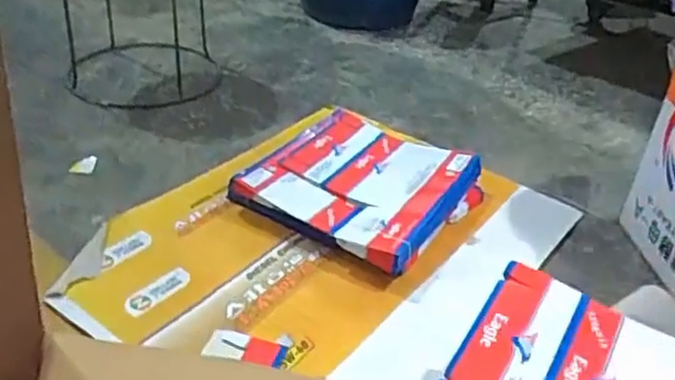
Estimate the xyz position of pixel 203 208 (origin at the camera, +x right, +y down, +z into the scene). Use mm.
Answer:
(-227, 31, 1140)

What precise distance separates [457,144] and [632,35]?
2.794 ft

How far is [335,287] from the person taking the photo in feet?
3.297

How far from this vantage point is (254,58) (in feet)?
5.410

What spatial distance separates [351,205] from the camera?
1.104 m

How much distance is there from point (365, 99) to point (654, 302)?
759mm

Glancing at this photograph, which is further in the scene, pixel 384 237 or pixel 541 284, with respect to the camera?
pixel 384 237

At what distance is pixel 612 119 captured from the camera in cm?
156.4

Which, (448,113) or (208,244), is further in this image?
(448,113)

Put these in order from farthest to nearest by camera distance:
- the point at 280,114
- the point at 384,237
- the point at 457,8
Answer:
the point at 457,8 → the point at 280,114 → the point at 384,237

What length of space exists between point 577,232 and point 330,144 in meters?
0.462

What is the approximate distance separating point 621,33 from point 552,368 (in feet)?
4.915

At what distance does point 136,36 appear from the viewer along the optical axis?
65.48 inches

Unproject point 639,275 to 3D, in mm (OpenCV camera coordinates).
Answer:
(496, 140, 1103)

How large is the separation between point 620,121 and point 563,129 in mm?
185

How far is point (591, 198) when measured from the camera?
1.258 metres

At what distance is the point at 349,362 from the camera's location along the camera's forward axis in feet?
3.061

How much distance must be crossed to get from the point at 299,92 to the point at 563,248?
671mm

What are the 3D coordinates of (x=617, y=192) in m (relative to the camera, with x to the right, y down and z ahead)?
(0.531, 0.004, 1.276)

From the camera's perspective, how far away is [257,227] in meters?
1.111

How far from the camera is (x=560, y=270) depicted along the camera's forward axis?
1.103 metres

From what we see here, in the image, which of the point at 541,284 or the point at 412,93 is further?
the point at 412,93

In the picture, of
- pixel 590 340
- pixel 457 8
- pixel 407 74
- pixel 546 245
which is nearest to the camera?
pixel 590 340
